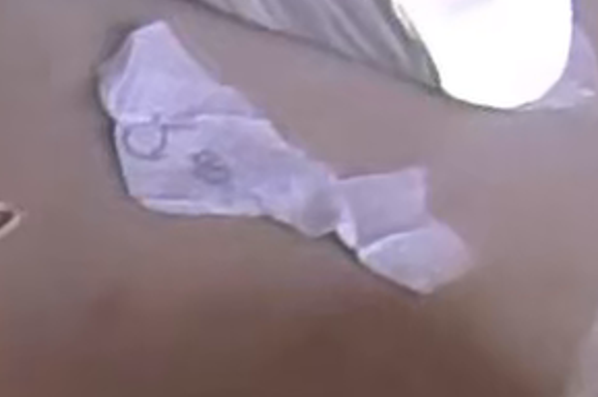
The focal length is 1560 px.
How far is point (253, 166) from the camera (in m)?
1.016
